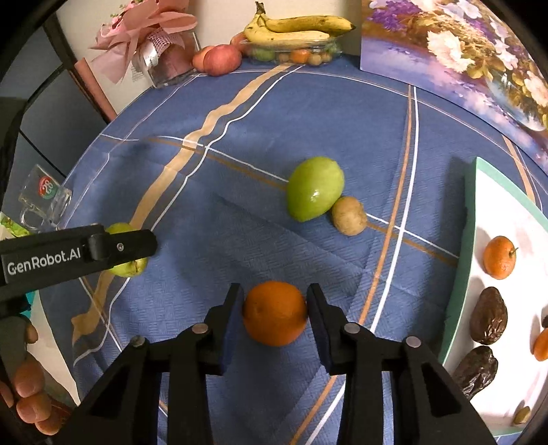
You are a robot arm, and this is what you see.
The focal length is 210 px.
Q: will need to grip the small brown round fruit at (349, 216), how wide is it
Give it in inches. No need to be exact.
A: 1 inch
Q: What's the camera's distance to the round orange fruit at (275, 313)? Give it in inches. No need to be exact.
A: 4 inches
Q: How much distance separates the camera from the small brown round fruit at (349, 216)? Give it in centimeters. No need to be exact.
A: 13 centimeters
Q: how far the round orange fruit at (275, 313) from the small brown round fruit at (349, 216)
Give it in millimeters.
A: 76 millimeters
